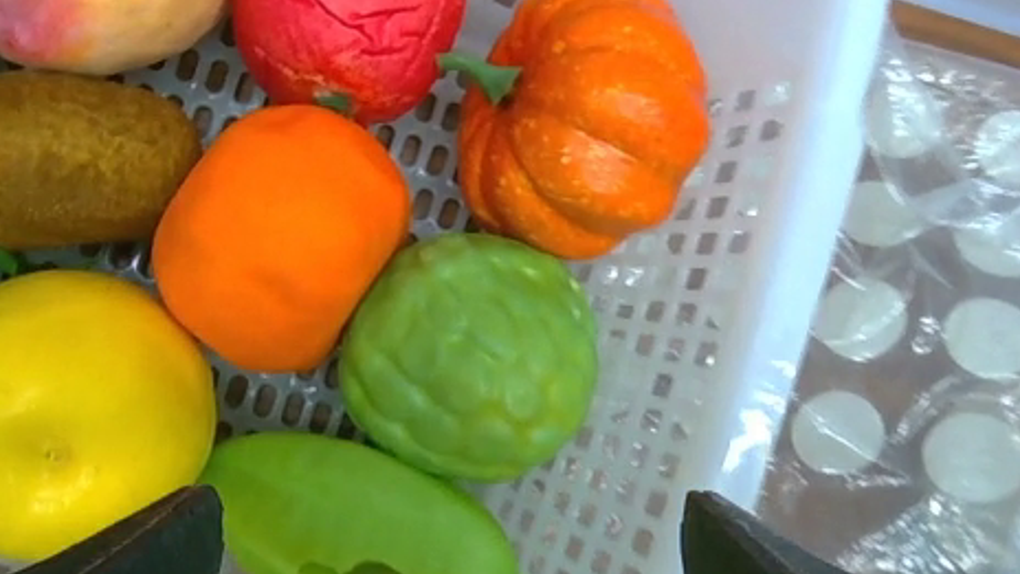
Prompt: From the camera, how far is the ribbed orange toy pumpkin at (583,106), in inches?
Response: ~8.9 in.

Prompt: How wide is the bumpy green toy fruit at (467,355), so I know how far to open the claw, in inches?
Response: ~2.8 in.

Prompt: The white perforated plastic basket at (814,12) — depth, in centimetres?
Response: ~21.9 cm.

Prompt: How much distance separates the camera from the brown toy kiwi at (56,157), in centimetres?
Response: ~21.4 cm.

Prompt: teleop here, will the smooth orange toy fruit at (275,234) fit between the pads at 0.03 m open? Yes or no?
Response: No.

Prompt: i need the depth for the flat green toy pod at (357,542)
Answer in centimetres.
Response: ~24.0 cm.

